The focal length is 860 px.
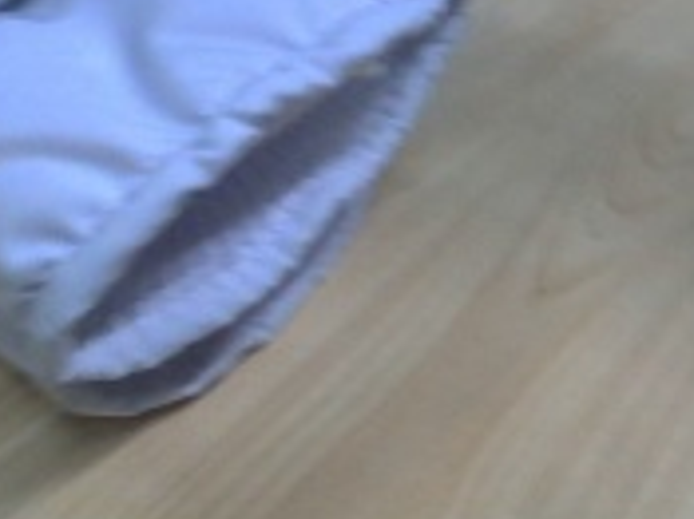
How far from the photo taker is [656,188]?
0.823ft

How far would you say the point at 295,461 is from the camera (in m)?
0.154

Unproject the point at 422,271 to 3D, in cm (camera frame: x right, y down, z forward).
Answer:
(1.7, 0.3, 20.4)

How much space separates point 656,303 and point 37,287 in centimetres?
14.4

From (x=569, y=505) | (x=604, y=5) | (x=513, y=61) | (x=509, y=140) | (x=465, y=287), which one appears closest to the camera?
(x=569, y=505)

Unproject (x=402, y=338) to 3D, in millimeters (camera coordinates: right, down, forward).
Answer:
(11, 17, 184)

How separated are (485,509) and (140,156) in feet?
0.282

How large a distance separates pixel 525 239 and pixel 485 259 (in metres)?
0.015

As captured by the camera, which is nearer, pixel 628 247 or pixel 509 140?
pixel 628 247

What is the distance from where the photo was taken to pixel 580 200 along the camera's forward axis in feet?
0.787

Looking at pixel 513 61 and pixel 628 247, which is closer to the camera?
pixel 628 247

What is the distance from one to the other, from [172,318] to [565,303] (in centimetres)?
9.6

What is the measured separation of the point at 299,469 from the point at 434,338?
48 mm

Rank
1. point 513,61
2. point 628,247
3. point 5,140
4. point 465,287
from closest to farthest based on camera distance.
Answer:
point 5,140
point 465,287
point 628,247
point 513,61

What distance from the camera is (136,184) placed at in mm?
136

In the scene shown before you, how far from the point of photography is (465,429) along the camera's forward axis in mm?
167

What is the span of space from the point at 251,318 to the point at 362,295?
0.030 meters

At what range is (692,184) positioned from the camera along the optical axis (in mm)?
255

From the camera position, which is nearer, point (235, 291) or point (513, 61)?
point (235, 291)

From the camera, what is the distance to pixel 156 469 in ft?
0.482

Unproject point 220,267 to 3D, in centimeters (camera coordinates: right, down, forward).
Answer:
(-2.4, 0.2, 16.3)

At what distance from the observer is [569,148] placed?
260mm

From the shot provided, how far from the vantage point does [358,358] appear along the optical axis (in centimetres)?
17.8
